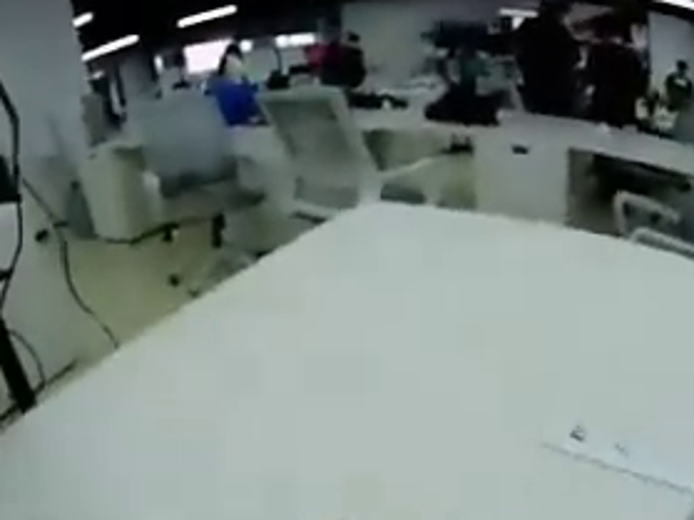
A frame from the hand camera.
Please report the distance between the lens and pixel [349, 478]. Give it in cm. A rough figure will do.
~35 centimetres.
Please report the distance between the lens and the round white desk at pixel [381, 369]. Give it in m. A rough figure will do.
~0.48 metres.
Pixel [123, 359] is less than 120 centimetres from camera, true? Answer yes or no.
Yes.
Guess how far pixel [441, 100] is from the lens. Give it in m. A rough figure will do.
~2.45 metres.
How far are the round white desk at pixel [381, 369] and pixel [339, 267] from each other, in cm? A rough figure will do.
~27 centimetres.
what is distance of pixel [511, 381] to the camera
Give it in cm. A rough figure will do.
~46 centimetres.
